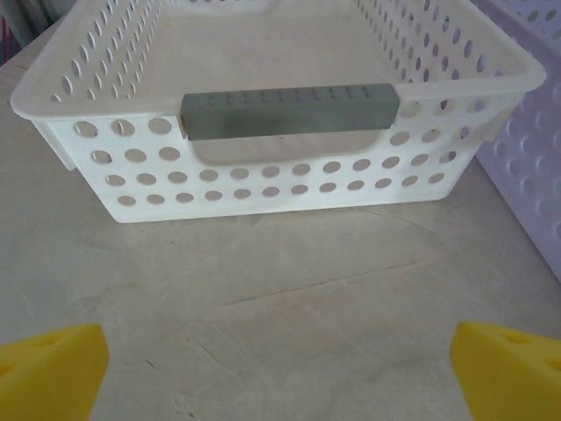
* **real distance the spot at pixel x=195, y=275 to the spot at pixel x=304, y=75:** 195 mm.
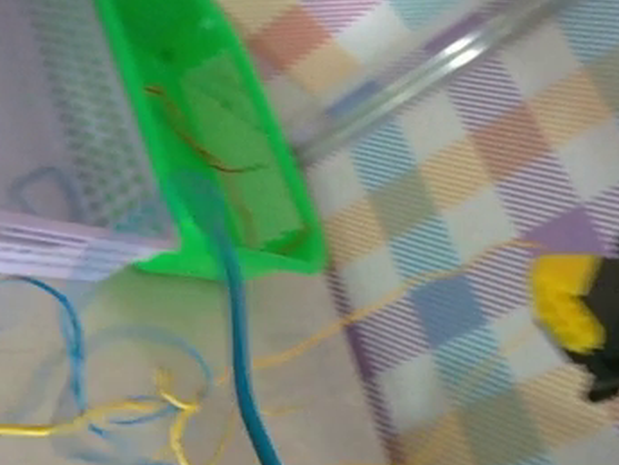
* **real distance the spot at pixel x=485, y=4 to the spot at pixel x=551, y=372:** 514 mm.
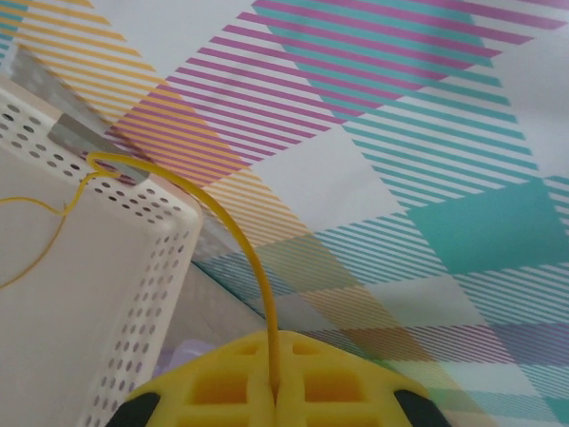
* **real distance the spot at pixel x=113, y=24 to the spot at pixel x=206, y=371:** 236 mm.
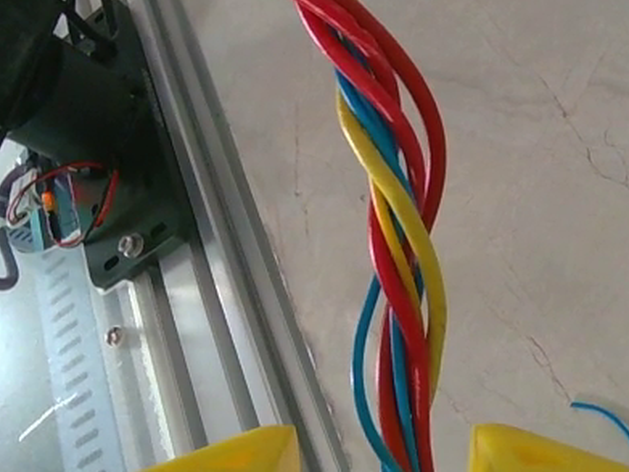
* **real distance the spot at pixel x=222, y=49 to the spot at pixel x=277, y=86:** 55 mm.
